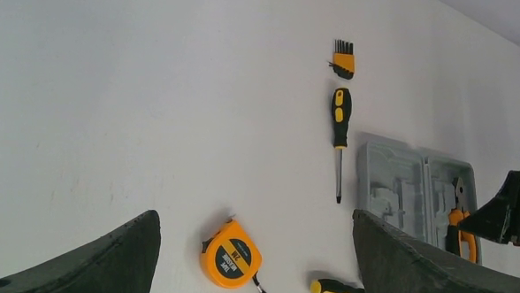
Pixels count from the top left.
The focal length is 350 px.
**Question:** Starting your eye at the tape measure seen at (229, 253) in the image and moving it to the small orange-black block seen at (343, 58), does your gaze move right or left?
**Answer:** right

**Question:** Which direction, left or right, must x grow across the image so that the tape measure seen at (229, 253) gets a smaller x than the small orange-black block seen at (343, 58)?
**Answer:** right

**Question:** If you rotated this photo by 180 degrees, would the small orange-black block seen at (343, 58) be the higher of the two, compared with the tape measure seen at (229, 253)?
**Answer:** no

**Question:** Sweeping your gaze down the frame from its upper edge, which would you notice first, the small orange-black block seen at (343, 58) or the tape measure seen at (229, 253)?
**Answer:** the small orange-black block

